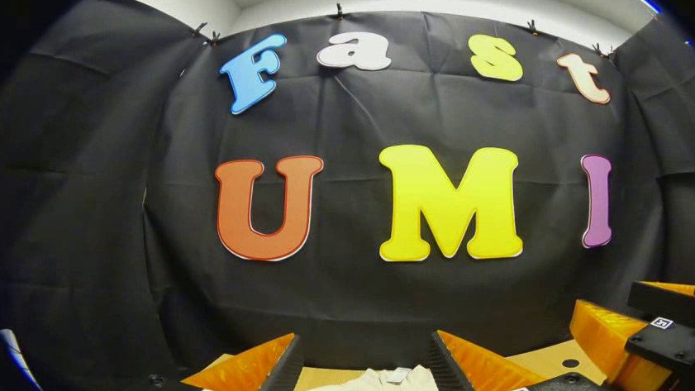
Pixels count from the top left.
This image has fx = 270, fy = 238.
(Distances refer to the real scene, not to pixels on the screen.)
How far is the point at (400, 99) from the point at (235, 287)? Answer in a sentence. From the point at (400, 99) to the point at (235, 287) it is 664 millimeters.
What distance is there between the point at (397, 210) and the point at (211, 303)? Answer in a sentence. The real-world distance between the point at (397, 210) and the point at (211, 303) is approximately 542 millimeters.
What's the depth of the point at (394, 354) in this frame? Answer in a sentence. The distance from the camera to the point at (394, 354) is 496 millimeters.
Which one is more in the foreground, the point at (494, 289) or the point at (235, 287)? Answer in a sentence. Looking at the point at (494, 289) and the point at (235, 287), the camera sits closer to the point at (494, 289).
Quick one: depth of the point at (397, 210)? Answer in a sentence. The z-distance from the camera to the point at (397, 210) is 546 millimeters.
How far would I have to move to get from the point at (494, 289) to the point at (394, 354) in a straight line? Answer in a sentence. The real-world distance between the point at (494, 289) and the point at (394, 354) is approximately 286 millimeters.
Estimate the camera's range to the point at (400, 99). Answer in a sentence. The picture puts the point at (400, 99) at a depth of 615 millimeters.
